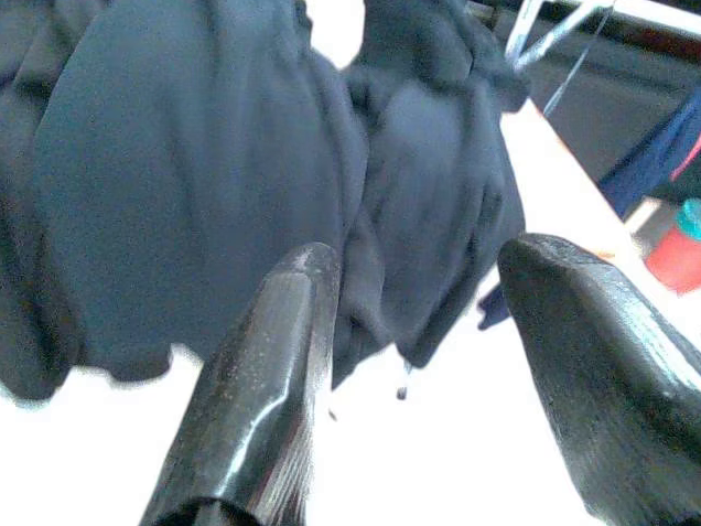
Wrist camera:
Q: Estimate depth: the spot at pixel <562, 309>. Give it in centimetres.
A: 7.2 cm
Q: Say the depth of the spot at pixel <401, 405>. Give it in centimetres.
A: 98.1 cm
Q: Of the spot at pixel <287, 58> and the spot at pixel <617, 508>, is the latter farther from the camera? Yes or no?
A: no
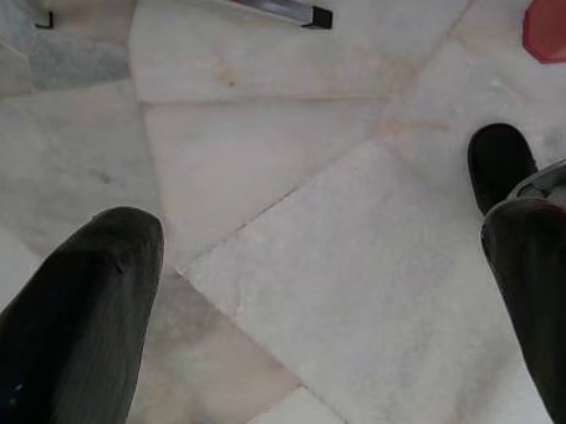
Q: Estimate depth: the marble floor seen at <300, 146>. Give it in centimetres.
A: 65.8 cm
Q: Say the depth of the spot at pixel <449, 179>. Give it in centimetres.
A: 61.7 cm
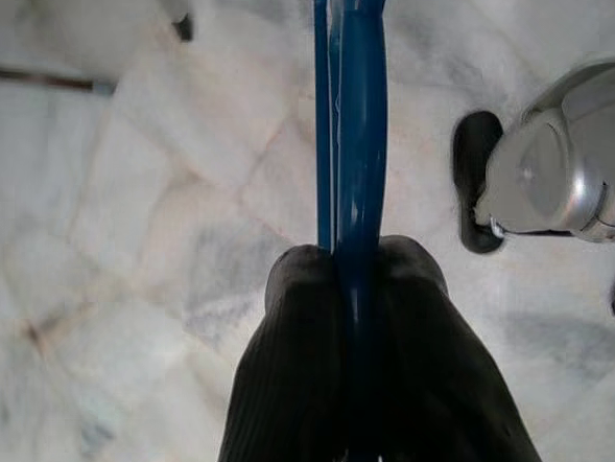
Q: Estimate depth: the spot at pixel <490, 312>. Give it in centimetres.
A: 61.1 cm
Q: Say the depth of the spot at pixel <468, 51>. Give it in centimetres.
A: 56.2 cm
